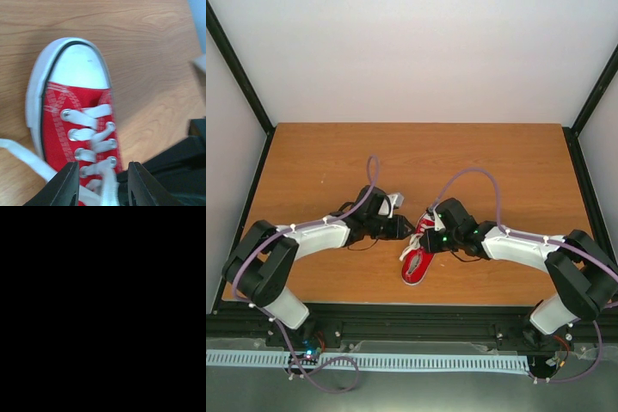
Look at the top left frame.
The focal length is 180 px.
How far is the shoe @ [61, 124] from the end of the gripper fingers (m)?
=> about 0.056 m
